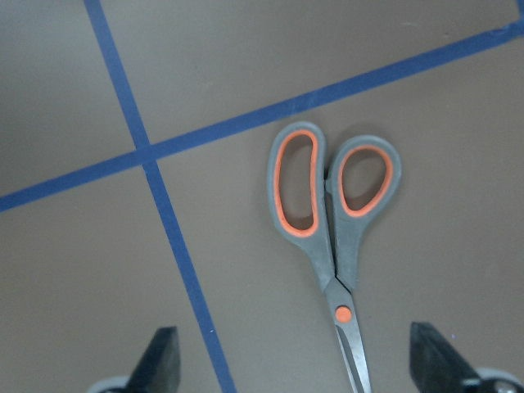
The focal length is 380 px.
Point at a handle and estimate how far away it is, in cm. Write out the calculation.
Position in the image: (312, 239)
Edge pixels: (269, 209), (325, 205)
Apparent span = sqrt((325 - 269)^2 + (209 - 205)^2) = 56 px
Actual span ≈ 3.4 cm
Distance = focal length * actual span / apparent span = 380 * 3.4 / 56 = 23.1 cm
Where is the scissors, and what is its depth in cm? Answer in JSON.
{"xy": [336, 269], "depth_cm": 23.5}
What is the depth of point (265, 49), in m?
0.228
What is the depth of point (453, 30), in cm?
21.6
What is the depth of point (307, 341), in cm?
24.9
